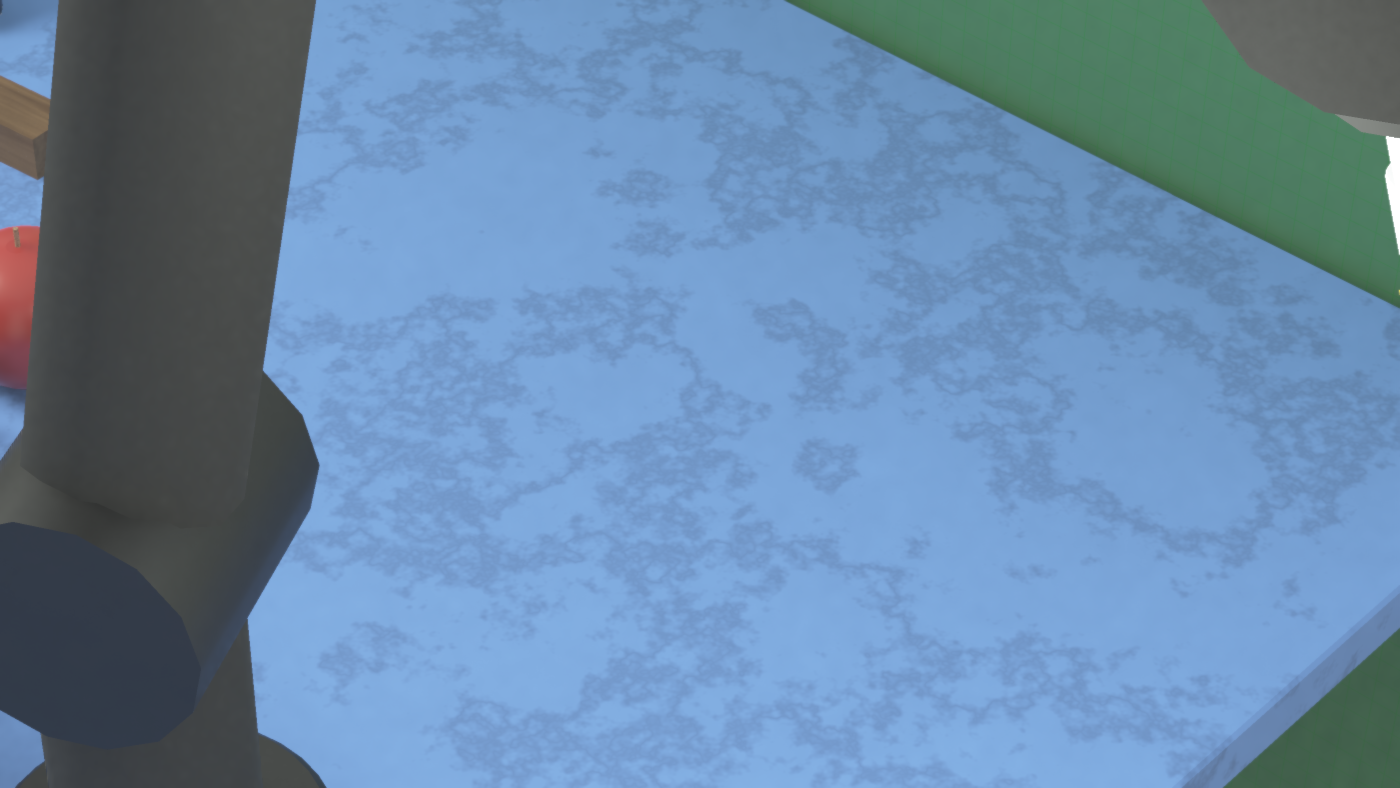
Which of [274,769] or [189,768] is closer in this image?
[189,768]

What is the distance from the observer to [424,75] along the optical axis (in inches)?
73.04

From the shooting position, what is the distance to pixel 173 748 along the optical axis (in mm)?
1292

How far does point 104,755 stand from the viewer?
50.91 inches

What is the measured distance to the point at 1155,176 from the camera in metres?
1.798

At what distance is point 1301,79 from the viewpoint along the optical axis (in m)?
0.925

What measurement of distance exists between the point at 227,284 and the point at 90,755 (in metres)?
0.234

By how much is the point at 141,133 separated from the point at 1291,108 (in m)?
0.773

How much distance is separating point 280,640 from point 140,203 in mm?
431

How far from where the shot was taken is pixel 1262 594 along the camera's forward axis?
1.549 m

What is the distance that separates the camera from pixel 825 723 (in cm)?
148.1

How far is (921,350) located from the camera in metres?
1.680

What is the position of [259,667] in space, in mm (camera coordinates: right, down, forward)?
(-191, 118, 1502)

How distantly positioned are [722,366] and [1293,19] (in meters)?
0.772

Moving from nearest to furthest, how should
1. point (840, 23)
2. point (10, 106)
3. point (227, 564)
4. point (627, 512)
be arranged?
point (227, 564)
point (627, 512)
point (10, 106)
point (840, 23)

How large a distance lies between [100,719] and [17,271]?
1.317 feet

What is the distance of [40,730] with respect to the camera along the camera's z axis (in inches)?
49.88

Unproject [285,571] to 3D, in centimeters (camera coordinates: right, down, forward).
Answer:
(-18.5, 7.9, 155.0)

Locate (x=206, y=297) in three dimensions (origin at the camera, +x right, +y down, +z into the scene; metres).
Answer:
(-0.164, -0.032, 1.150)

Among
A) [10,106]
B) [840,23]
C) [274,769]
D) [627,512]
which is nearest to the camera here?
[274,769]

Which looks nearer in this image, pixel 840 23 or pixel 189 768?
pixel 189 768

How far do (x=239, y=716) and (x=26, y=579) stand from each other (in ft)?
0.418

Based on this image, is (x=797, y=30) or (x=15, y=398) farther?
(x=797, y=30)
